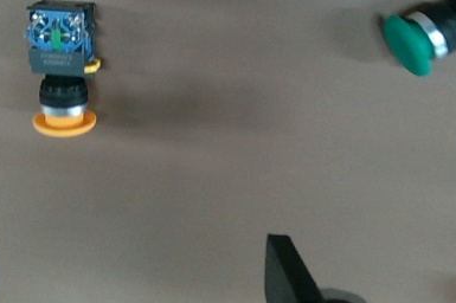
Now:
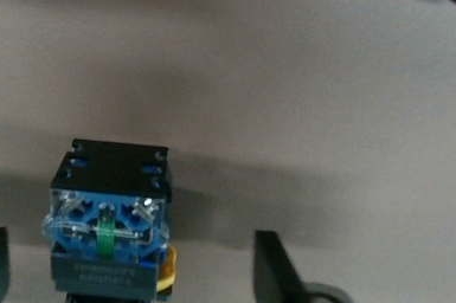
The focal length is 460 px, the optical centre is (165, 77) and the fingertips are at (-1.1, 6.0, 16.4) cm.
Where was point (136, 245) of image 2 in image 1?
[71, 41]
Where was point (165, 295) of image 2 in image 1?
[90, 76]
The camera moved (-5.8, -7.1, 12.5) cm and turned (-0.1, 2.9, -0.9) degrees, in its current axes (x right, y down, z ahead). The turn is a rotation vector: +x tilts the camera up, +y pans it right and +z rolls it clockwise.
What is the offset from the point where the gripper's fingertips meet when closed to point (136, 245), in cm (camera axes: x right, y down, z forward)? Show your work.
In image 1: (71, 41)
Lens distortion: small
Corrected for the turn = (71, 41) rotated by (0.1, -2.9, 0.9) degrees = (47, 38)
Shift in y = 38 - 245 = -207 px
Pixels from centre = 38 - 77 = -39 px
Depth = (focal length · move down - pixels from centre · move ahead) / shift = (460 · (-7.1) - (-39) · 12.5) / (-207) = (-3266 - (-487.5)) / (-207) = -2778.5 / (-207) = 13.4 cm
Right of the camera = (x - centre x) · depth / focal length = (136 - 165) · 13.4 / 460 = -0.8 cm
Down from the camera = (y - centre y) · depth / focal length = (245 - 77) · 13.4 / 460 = 4.9 cm
From the fingertips = (right, down, depth) - fingertips = (-0.8, 4.9, 13.4) - (-1.1, 6.0, 16.4) = (0.3, -1.1, -3.0) cm
Between the fingers? maybe
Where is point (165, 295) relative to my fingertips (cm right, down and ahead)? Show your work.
In image 1: (90, 76)
Lens distortion: small
Corrected for the turn = (90, 76) rotated by (0.1, -2.9, 0.9) degrees = (66, 74)
Shift in y = 74 - 295 = -221 px
Pixels from centre = 74 - 77 = -3 px
Depth = (focal length · move down - pixels from centre · move ahead) / shift = (460 · (-7.1) - (-3) · 12.5) / (-221) = (-3266 - (-37.5)) / (-221) = -3228.5 / (-221) = 14.6 cm
Right of the camera = (x - centre x) · depth / focal length = (165 - 165) · 14.6 / 460 = 0.0 cm
Down from the camera = (y - centre y) · depth / focal length = (295 - 77) · 14.6 / 460 = 6.9 cm
From the fingertips = (right, down, depth) - fingertips = (0.0, 6.9, 14.6) - (-1.1, 6.0, 16.4) = (1.1, 0.9, -1.8) cm
Between the fingers? yes
